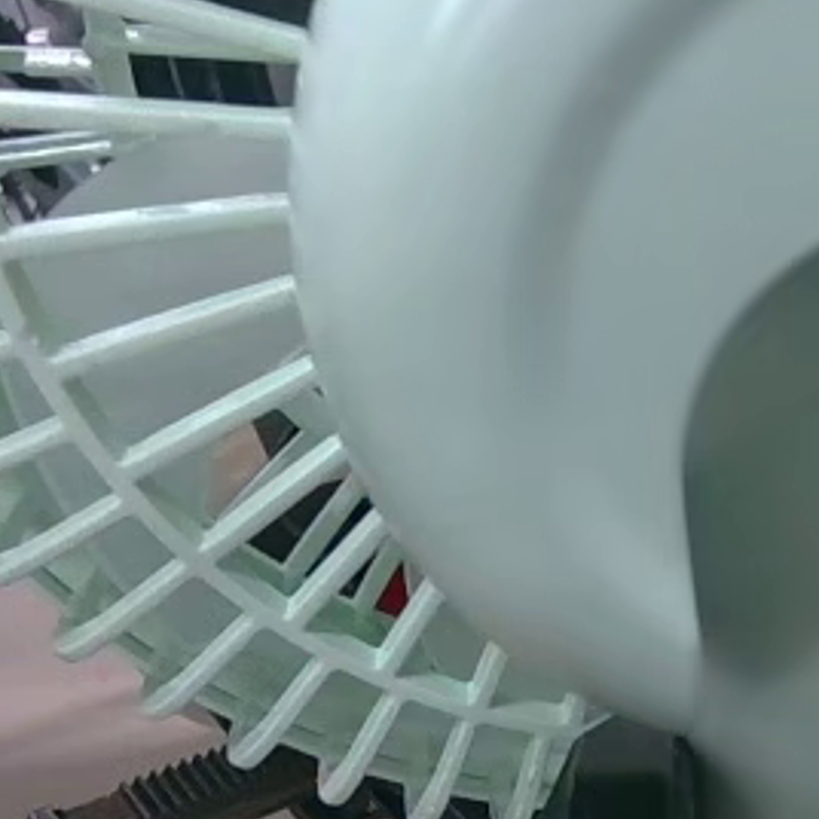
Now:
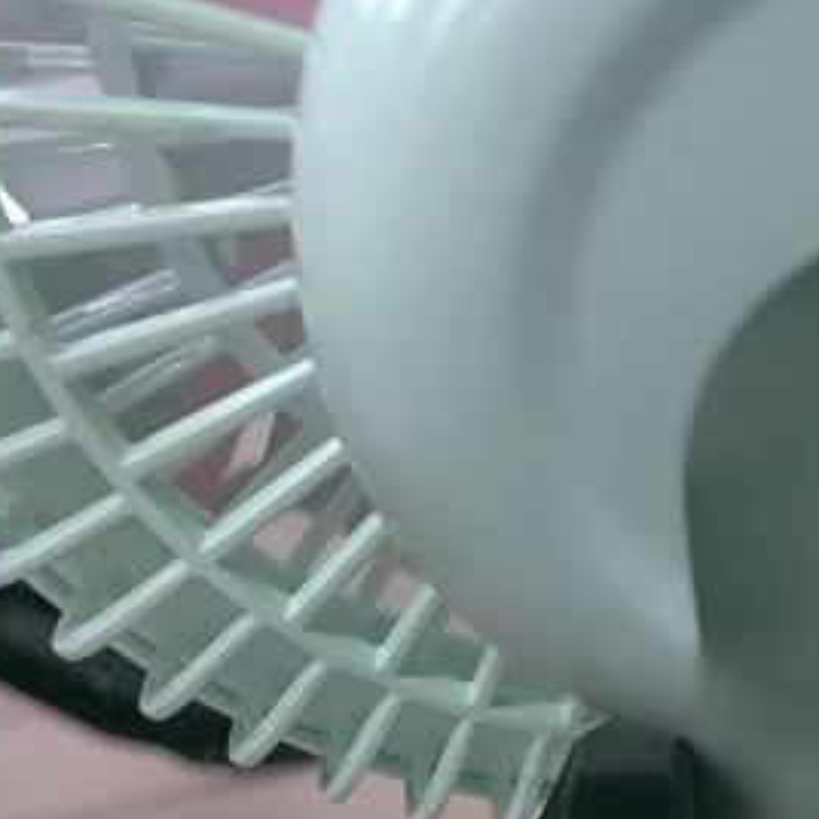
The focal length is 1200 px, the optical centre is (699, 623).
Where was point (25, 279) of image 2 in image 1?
moved
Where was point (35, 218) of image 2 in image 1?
moved
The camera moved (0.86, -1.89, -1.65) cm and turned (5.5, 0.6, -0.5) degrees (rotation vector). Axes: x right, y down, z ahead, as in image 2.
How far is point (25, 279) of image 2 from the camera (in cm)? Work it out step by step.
Same point in image 1: it moved, so can't triangulate
Estimated depth ≈ 7.7 cm
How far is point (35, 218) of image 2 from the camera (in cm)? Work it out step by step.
Same point in image 1: it moved, so can't triangulate
Estimated depth ≈ 8.0 cm
